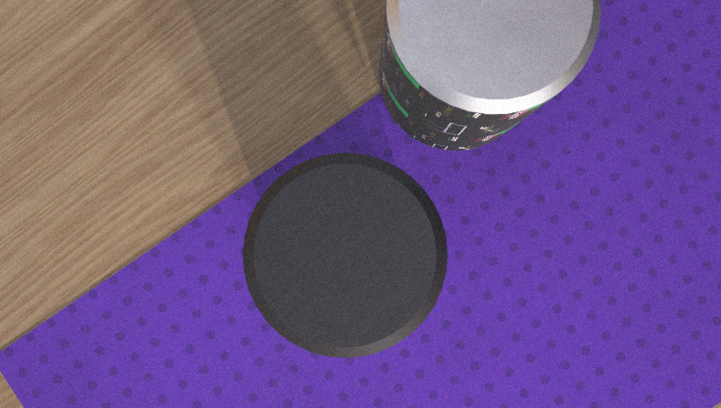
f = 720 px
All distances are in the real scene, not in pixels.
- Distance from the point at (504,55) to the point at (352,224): 0.078 meters
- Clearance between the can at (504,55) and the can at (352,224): 0.029 meters
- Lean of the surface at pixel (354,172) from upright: 90°
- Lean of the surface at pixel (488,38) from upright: 90°
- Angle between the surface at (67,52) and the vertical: 90°
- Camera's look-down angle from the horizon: 87°
